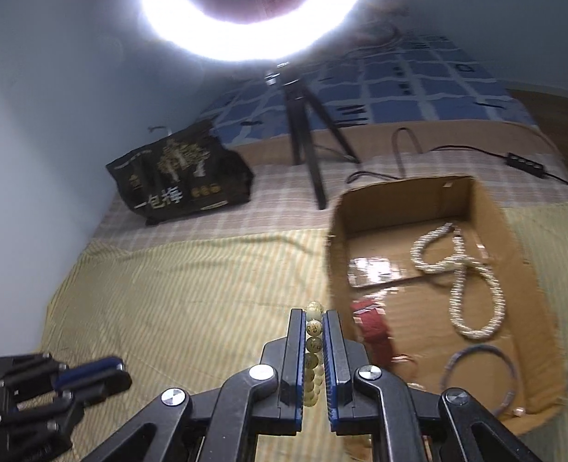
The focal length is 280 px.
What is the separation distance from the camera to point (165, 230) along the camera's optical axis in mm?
480

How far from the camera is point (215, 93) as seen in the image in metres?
1.057

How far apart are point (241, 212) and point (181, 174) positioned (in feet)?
0.382

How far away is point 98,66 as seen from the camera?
545 mm

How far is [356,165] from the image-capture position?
1.444 ft

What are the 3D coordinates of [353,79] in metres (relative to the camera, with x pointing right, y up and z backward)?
(0.202, 0.462, -0.755)

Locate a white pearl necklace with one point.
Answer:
[458, 272]

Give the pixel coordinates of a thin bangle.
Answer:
(482,369)

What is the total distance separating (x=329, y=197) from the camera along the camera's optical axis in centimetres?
40.8

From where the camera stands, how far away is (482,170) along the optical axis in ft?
1.124

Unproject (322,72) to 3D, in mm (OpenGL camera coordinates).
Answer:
(124, 552, -869)

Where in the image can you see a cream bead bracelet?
(314, 337)

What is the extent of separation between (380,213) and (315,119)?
0.396 metres

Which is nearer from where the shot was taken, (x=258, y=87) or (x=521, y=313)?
(x=521, y=313)

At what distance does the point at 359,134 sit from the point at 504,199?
0.939ft

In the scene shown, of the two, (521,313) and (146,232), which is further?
(146,232)

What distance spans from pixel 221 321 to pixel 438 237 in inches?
10.61

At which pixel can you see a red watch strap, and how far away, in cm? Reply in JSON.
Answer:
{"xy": [371, 328], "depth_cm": 19.8}

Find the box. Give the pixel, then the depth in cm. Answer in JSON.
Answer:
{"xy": [532, 282], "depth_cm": 16.7}

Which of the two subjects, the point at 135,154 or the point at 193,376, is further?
the point at 135,154

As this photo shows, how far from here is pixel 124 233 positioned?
52.7 cm

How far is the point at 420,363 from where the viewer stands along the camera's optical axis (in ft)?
0.688
